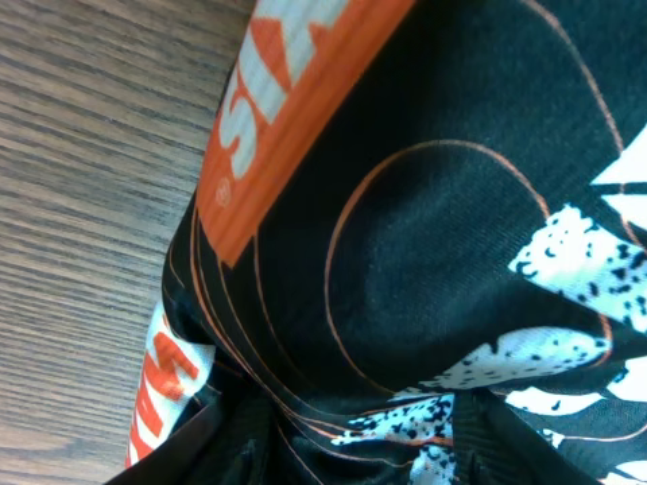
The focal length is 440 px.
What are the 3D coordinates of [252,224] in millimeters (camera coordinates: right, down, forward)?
(-11, -3, 71)

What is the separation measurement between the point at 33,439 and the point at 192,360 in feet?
0.281

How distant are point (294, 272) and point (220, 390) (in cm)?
3.3

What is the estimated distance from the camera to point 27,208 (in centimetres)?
9.7

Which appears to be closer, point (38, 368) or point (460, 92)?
point (460, 92)

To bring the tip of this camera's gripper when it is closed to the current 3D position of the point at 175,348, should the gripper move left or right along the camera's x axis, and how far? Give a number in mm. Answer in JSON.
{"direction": "left", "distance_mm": 39}

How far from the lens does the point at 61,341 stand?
117 mm

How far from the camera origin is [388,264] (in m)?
0.067

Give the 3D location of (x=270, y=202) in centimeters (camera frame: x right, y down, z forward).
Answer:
(-0.8, -0.6, 6.9)

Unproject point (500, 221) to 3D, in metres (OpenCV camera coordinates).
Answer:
(0.027, -0.003, 0.064)

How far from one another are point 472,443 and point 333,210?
0.049 metres

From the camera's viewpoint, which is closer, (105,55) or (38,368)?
(105,55)

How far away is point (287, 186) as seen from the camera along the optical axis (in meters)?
0.068

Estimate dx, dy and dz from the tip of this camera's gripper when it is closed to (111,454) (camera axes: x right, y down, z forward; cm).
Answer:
(-7.4, 3.2, 4.6)

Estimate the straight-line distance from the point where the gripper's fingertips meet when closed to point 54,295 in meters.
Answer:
0.076

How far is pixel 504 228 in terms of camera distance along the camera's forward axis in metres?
0.065

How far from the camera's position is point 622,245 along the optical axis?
6.6cm

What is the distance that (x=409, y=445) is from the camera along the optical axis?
0.092 metres

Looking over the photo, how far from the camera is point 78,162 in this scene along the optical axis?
9.0cm

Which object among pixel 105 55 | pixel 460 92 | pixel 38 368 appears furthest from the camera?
pixel 38 368

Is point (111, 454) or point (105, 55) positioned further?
point (111, 454)

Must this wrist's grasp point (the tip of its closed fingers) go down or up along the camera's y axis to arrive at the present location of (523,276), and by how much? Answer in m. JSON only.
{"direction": "up", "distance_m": 0.028}

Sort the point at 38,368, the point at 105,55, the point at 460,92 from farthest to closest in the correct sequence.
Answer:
1. the point at 38,368
2. the point at 105,55
3. the point at 460,92

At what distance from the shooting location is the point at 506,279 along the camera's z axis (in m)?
0.068

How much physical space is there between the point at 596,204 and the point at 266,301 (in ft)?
0.178

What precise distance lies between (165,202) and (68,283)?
34 mm
